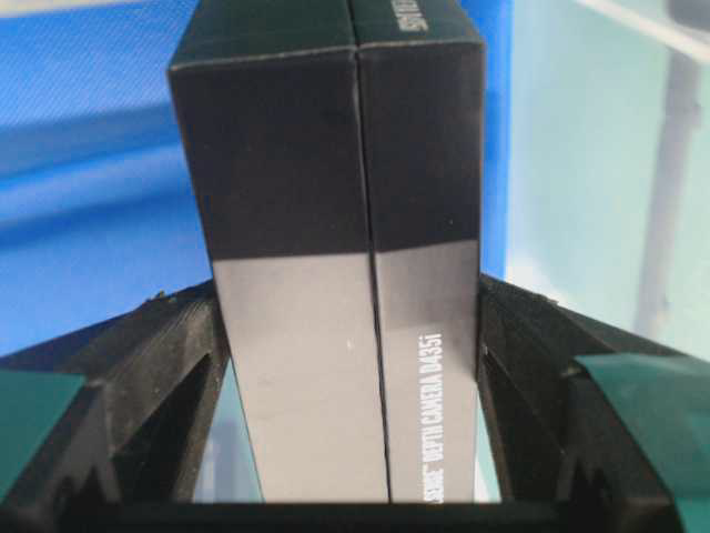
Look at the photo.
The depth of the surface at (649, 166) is 187 millimeters.
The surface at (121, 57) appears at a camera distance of 217 millimeters.
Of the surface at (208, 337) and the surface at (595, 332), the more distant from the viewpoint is the surface at (208, 337).
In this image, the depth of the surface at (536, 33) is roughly 222 millimeters.
